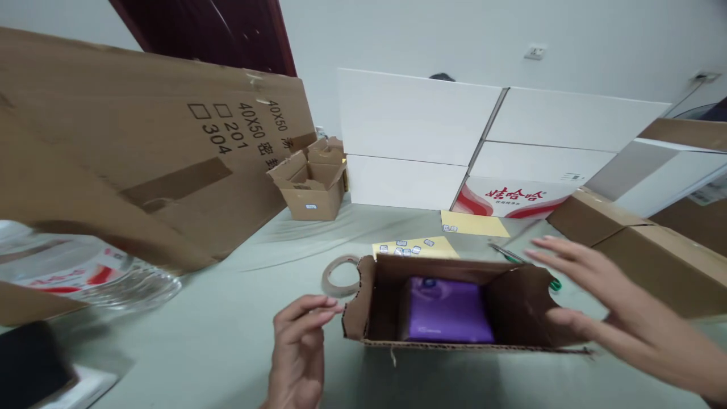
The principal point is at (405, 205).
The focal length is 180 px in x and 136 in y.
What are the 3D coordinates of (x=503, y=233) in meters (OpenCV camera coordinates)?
(0.304, 0.116, 0.557)

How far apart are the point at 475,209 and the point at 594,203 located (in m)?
0.318

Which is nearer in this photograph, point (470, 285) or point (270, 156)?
point (470, 285)

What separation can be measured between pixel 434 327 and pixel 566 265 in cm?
19.6

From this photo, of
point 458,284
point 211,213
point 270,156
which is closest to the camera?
point 458,284

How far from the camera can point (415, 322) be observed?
24.0 centimetres

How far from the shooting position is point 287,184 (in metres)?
0.415

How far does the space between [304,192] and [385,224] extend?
24.2 centimetres

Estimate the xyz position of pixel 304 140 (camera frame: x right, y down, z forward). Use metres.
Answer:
(-0.342, -0.290, 0.610)

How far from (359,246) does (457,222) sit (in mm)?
319

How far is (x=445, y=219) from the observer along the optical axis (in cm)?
59.2

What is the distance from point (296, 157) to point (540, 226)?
32.44 inches

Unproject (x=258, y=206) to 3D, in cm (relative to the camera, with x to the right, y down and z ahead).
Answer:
(-37.9, 0.5, 46.4)

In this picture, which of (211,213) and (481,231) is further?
(481,231)

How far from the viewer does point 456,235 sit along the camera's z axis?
1.739ft

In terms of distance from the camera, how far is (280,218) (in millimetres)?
512

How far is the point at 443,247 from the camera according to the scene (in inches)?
18.62

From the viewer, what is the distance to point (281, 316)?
164 millimetres

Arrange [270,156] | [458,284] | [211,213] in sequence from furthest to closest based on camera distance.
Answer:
1. [270,156]
2. [211,213]
3. [458,284]

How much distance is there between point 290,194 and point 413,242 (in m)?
0.353

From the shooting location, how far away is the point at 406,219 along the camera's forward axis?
22.34 inches

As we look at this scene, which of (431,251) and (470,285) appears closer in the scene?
(470,285)

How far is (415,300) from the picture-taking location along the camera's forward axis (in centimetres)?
26.1
